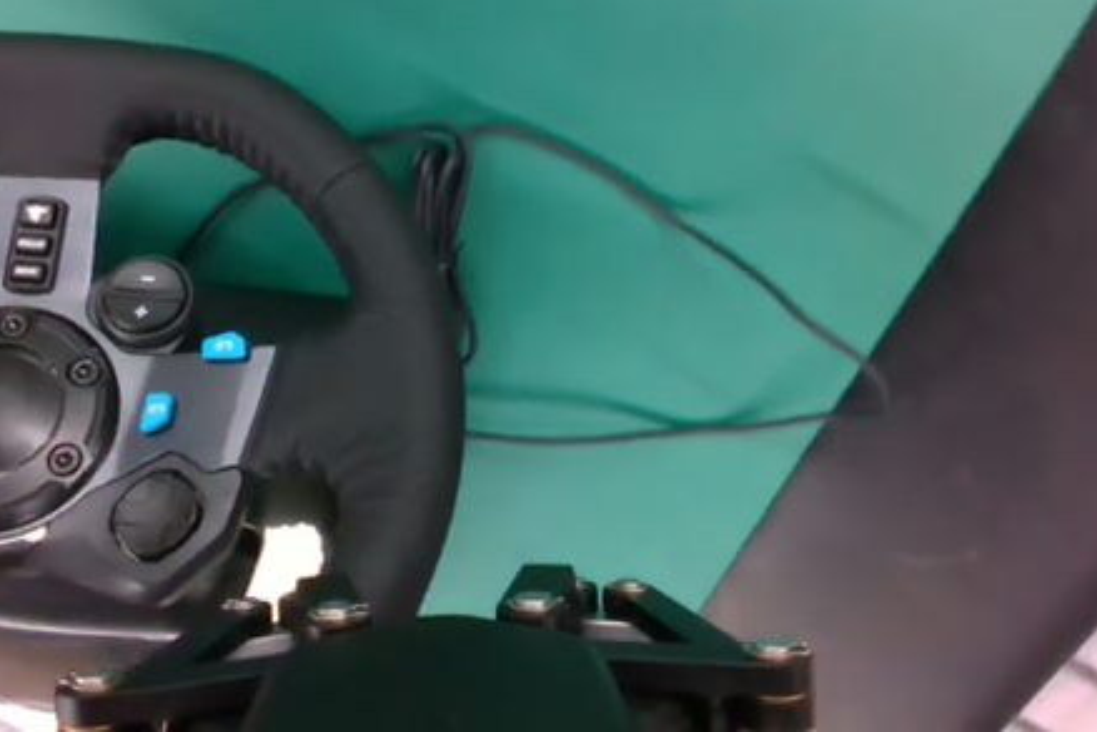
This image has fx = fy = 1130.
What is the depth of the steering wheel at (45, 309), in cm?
35.7
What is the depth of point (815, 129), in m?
0.46
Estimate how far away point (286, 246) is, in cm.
48.7
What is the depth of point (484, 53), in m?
0.45
